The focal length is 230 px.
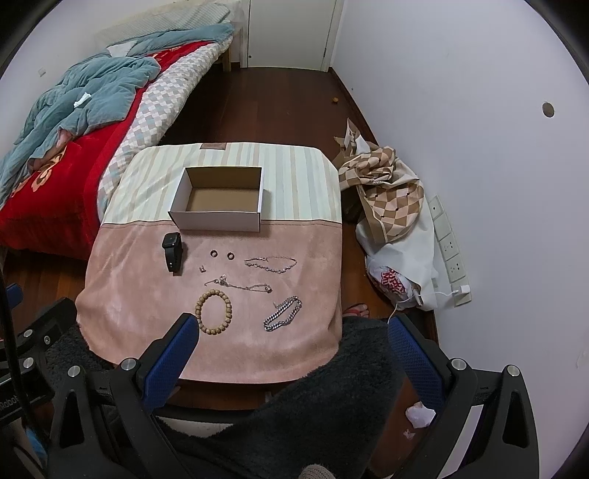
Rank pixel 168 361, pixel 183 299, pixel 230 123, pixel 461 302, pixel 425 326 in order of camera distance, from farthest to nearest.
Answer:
pixel 230 123 > pixel 425 326 > pixel 461 302 > pixel 183 299 > pixel 168 361

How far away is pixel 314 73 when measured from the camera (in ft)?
6.090

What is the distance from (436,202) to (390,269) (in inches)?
14.13

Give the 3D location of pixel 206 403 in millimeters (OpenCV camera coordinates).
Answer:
(-314, 553, 642)

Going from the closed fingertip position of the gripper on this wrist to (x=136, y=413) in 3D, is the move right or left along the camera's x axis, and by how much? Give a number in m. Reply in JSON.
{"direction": "left", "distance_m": 0.047}

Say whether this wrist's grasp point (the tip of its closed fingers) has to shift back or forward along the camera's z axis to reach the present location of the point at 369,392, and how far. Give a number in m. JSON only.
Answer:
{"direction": "forward", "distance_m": 0.137}

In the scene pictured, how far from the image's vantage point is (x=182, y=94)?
73.8 cm

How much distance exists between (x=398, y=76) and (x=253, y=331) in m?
1.364

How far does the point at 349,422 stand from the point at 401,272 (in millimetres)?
620

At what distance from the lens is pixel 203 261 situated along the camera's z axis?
0.427 m

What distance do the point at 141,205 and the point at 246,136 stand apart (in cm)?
99.0

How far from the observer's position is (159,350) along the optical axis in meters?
0.073

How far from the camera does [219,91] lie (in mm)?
1506

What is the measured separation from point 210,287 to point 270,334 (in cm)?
14.2

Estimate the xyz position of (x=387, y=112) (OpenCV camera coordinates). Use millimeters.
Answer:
(554, -811, 1082)

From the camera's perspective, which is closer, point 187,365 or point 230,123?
point 187,365

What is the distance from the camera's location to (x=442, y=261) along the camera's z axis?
2.533ft

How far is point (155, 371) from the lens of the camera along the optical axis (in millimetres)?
63

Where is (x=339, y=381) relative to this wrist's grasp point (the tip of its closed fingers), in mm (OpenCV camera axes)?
(66, 157, 160)

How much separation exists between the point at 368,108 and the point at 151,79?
1356 millimetres

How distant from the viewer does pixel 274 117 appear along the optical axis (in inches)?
54.17

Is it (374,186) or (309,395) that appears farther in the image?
(374,186)

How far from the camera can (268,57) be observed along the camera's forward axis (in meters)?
1.724

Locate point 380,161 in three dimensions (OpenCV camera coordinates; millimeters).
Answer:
(351, -357, 822)

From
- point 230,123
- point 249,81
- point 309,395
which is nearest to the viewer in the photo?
point 309,395

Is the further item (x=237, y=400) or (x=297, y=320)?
(x=237, y=400)

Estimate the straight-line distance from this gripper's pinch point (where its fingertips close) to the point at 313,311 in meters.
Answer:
0.293
